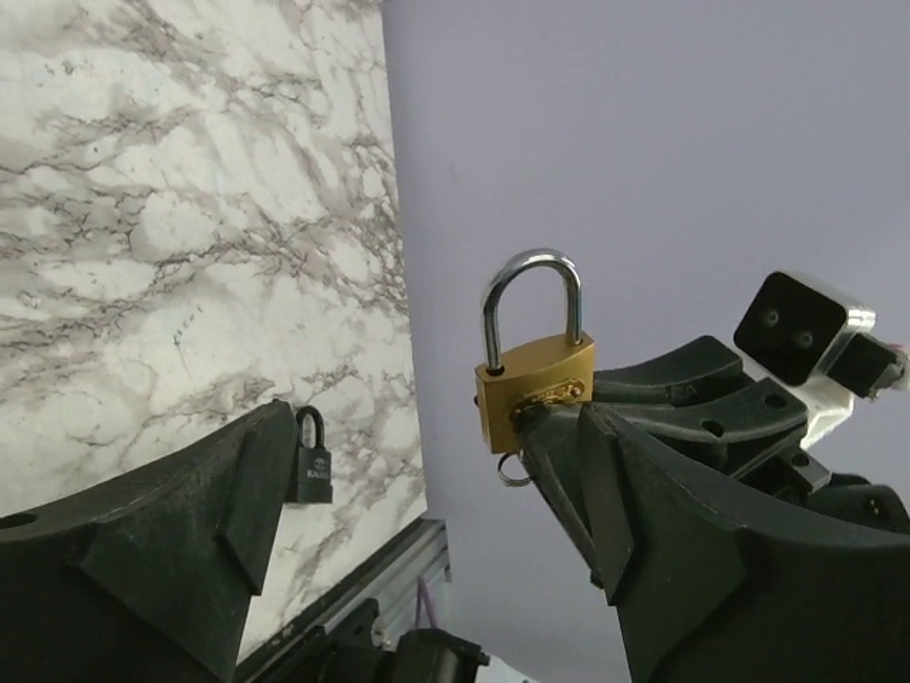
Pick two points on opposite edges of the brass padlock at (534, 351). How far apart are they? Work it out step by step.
Physical span ≈ 3.3 cm
Endpoints: (486, 351), (593, 351)
Span in pixels = 593 - 486 = 107 px
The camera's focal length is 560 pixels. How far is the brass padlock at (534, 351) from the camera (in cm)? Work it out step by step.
Depth = focal length * physical span / span in pixels = 560 * 3.3 / 107 = 17.3 cm
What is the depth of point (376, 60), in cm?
73.5
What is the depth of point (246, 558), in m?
0.12
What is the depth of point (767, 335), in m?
0.25
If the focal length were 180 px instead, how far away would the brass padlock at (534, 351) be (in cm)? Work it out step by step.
Depth = focal length * physical span / span in pixels = 180 * 3.3 / 107 = 5.6 cm
